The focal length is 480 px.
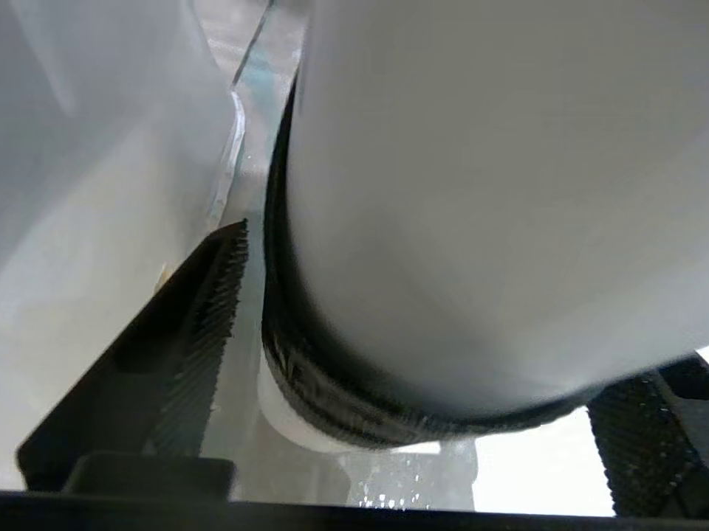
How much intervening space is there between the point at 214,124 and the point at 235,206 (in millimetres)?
49

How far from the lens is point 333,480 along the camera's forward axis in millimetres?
206

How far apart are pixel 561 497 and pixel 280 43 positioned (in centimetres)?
29.0

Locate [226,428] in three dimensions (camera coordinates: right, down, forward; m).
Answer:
(-0.056, 0.071, 0.205)

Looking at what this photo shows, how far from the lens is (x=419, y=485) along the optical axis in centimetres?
21.2

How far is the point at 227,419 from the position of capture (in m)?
0.207

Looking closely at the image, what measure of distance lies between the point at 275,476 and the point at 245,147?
6.60 inches

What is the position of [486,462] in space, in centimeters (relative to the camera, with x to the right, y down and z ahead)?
(6.2, 9.2, 22.1)

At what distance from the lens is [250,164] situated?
0.256m

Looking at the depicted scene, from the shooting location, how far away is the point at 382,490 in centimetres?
20.9

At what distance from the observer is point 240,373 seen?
0.214 m

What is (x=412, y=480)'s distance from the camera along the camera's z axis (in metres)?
0.212

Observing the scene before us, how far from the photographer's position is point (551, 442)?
0.751ft

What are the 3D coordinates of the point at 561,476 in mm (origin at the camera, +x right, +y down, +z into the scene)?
(99, 101, 224)

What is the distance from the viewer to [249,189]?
249mm
